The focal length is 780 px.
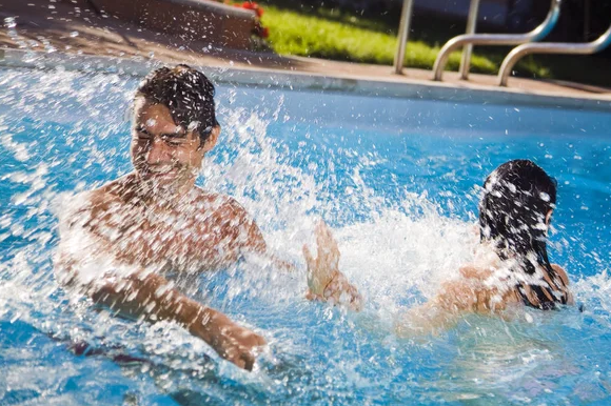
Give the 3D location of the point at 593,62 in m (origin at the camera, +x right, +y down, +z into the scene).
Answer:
(4.31, -2.10, 11.67)

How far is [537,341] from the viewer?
9.86 feet

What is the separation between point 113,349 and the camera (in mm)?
2464

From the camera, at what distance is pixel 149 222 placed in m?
2.83

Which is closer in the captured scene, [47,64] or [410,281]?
[410,281]

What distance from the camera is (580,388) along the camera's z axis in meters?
2.79

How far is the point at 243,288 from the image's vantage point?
306 cm

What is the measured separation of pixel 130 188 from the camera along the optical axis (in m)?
2.76

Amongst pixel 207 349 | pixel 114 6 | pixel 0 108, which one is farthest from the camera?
pixel 114 6

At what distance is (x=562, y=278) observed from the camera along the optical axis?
124 inches

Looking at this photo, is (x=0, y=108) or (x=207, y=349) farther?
(x=0, y=108)

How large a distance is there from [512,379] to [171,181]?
54.6 inches

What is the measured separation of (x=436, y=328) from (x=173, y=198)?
1090 millimetres

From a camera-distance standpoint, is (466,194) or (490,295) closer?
(490,295)

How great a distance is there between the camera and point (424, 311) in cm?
290

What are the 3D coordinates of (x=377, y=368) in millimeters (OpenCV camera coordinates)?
(255, 586, 2758)

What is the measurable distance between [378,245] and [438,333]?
0.98 m

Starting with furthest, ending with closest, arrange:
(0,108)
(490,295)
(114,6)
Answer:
1. (114,6)
2. (0,108)
3. (490,295)

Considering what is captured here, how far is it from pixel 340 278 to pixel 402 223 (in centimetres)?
170

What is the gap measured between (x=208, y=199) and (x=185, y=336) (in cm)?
69

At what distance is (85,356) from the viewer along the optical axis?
8.14 feet

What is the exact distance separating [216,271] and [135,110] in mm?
687

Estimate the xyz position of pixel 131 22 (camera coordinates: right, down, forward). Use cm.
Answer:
(-193, -200, 864)
